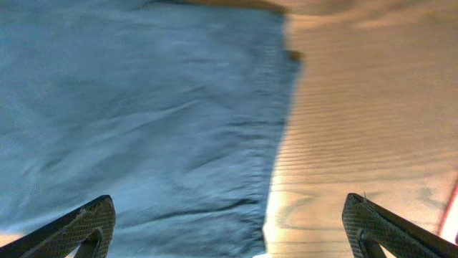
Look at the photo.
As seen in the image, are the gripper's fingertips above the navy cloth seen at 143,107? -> No.
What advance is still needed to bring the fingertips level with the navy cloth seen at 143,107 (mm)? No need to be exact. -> 146 millimetres.
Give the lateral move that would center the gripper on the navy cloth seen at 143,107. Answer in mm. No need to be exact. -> Left 84 millimetres.
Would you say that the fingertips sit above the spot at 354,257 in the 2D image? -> Yes.
